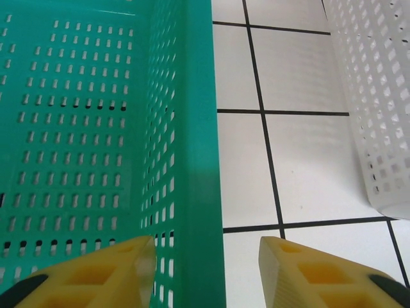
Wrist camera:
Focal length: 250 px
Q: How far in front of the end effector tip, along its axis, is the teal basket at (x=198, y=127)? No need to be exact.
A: 21 mm
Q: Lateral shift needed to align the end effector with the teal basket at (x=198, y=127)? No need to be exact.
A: Left: 3 mm
